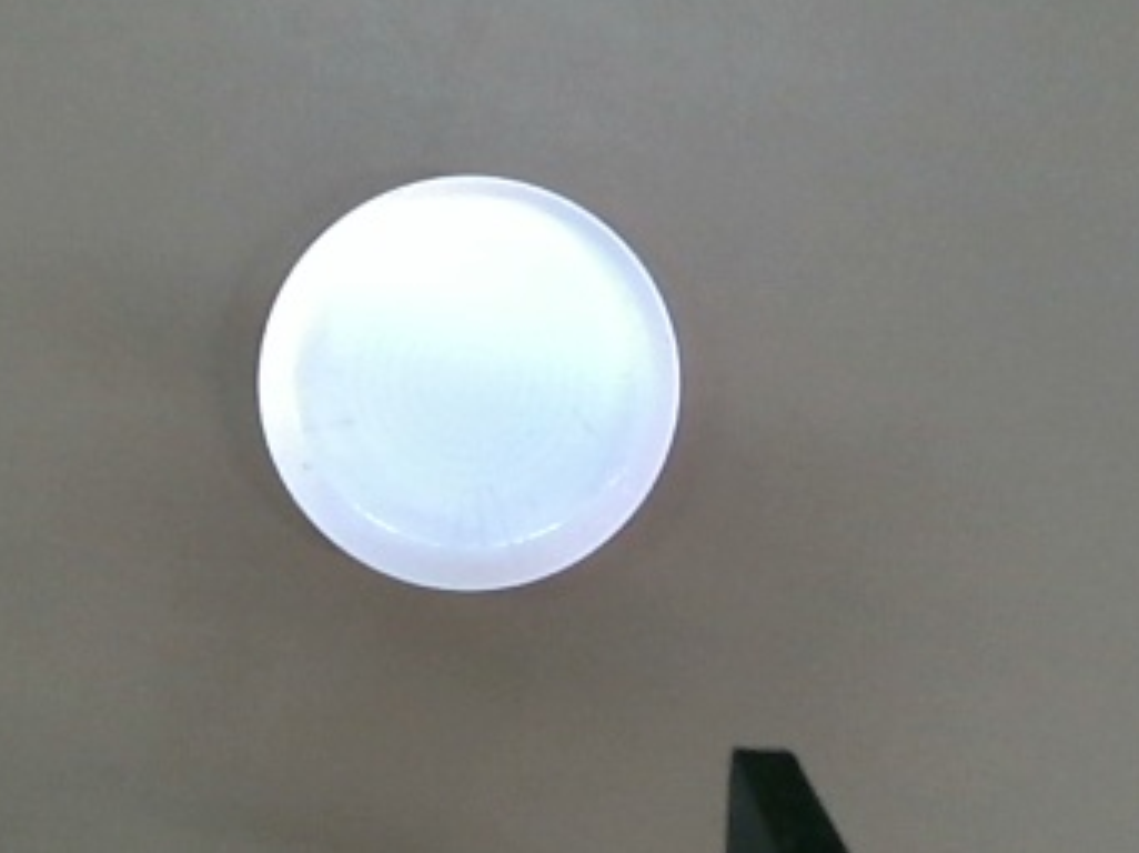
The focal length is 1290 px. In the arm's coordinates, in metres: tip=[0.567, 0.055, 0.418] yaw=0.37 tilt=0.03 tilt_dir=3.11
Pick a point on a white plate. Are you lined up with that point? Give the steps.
White plate: at (464, 388)
Going straight down, the gripper lands at: (437, 348)
Offset right in the picture ≈ 0.011 m
Offset up in the picture ≈ -0.018 m
Picture right, in the arm's axes = (cos(yaw), sin(yaw)) = (cos(0.37), sin(0.37)) = (0.932, 0.362)
Picture up, in the arm's axes = (-sin(yaw), cos(yaw)) = (-0.362, 0.932)
Move = offset right · picture right + offset up · picture up = 0.011 · (0.932, 0.362) + (-0.018) · (-0.362, 0.932) = (0.017, -0.013) m
Target = tip + move = (0.567, 0.055) + (0.017, -0.013) = (0.584, 0.042) m
Distance to move = √(0.017² + (-0.013)²) = 0.021 m
Lined up (within 0.02 m)? 0.021 ≥ 0.02, so no
